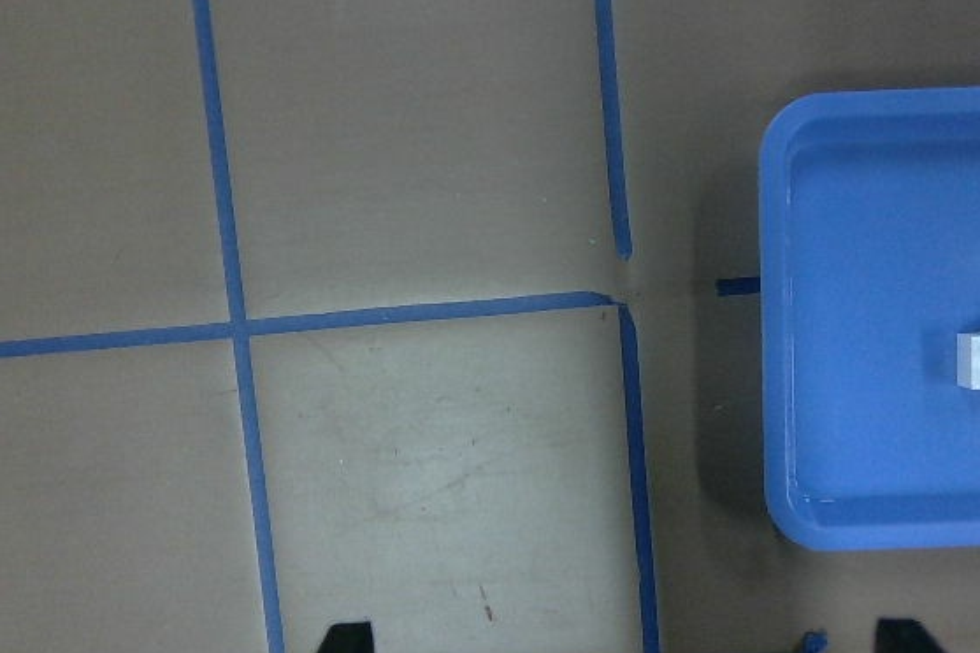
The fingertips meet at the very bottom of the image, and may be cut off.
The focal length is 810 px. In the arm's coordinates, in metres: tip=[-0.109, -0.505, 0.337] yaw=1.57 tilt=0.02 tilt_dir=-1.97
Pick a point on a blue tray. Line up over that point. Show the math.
Blue tray: pixel (929, 218)
Where the gripper would land: (593, 373)
Error right in the image ≈ 0.205 m
Error up in the image ≈ 0.093 m
Image right, in the arm's axes = (cos(yaw), sin(yaw)) = (cos(1.57), sin(1.57)) = (0.001, 1.000)
Image up, in the arm's axes = (-sin(yaw), cos(yaw)) = (-1.000, 0.001)
Move = error right × image right + error up × image up = 0.205 × (0.001, 1.000) + 0.093 × (-1.000, 0.001) = (-0.093, 0.205) m
Goal = tip + move = (-0.109, -0.505) + (-0.093, 0.205) = (-0.202, -0.300) m
Length of the move = √((-0.093)² + 0.205²) = 0.225 m
Lined up to begin with (within 0.02 m)? 0.225 ≥ 0.02, so no
